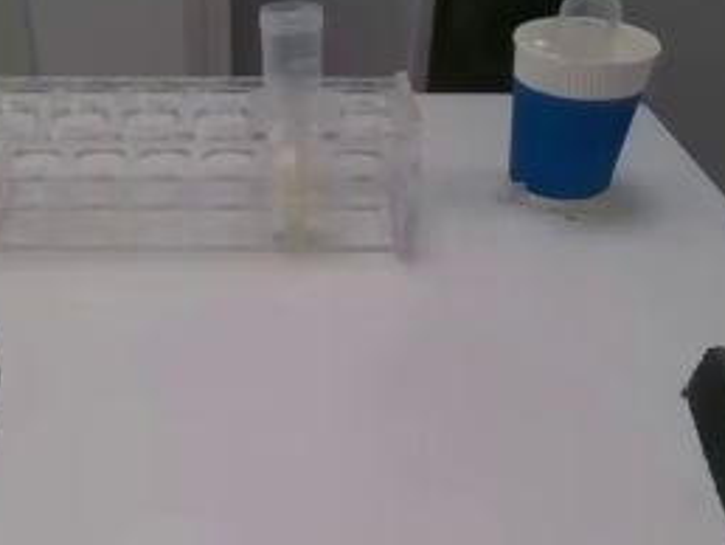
How long is the blue-banded white paper cup at column 588, row 60 in actual size in inches?
~3.7 inches
Determine the physical width of the blue-banded white paper cup at column 588, row 60. (Unit: inches)
~2.5 inches
Tell me how far into the scene the blue-banded white paper cup at column 588, row 60 sits, measured from the camera. (Unit: inches)
~18.8 inches
